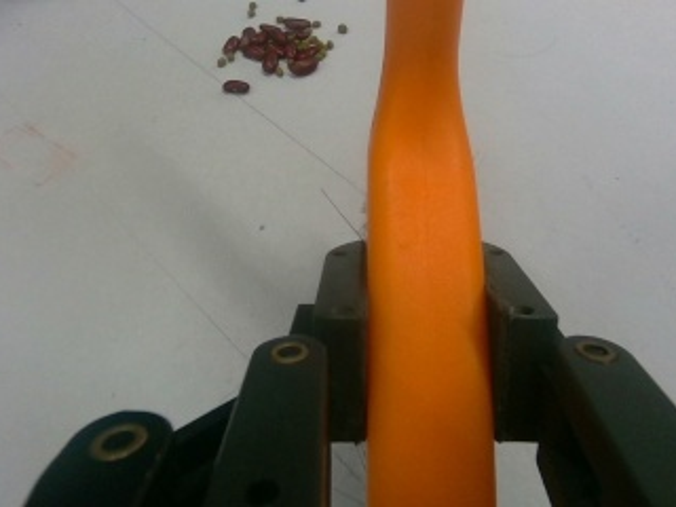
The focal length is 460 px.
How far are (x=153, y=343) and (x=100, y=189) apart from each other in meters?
0.089

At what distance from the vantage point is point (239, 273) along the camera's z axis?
0.680ft

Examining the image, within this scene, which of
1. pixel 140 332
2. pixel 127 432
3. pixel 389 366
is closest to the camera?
pixel 127 432

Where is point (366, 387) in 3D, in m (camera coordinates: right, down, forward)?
(0.005, 0.023, 0.080)

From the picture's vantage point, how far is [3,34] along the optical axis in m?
0.293

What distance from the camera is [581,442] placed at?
0.057 metres

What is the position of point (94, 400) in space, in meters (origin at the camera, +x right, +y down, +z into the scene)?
(-0.093, 0.056, 0.183)

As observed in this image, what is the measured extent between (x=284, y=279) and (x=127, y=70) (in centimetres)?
16.9

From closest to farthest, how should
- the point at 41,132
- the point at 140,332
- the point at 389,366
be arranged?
the point at 389,366 → the point at 140,332 → the point at 41,132

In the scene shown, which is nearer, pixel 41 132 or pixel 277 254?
pixel 277 254

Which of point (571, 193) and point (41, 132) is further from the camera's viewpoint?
point (41, 132)

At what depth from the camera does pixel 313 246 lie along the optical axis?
8.38 inches

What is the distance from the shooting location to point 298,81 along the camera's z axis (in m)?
0.268

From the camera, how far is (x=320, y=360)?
0.070 meters

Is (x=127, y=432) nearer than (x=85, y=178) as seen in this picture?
Yes

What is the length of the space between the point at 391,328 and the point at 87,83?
26.5cm

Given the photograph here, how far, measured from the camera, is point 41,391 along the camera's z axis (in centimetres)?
18.5

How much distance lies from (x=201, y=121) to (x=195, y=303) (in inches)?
4.23

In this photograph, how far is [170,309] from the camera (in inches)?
7.87

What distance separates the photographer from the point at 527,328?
0.073 meters

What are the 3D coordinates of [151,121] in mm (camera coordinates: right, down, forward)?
(-100, -71, 255)

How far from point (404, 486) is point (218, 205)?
0.177 metres

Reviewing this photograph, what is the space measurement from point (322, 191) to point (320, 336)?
0.157m
